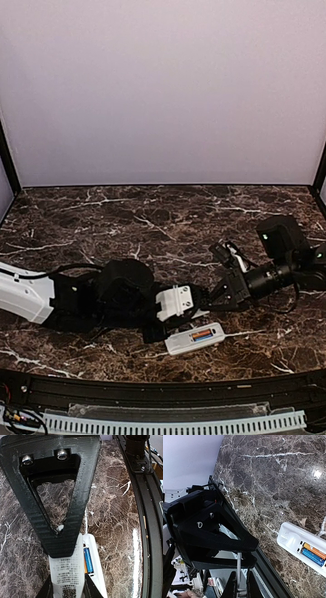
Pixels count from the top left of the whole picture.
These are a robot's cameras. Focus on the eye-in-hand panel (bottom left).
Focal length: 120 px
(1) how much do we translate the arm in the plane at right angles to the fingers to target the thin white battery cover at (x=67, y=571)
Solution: Depth aside, aligning with the thin white battery cover at (x=67, y=571) needs a move of 0.001 m to the left and 0.023 m up.
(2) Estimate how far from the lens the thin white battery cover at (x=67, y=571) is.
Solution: Seen from the camera, the thin white battery cover at (x=67, y=571) lies at a depth of 0.074 m.
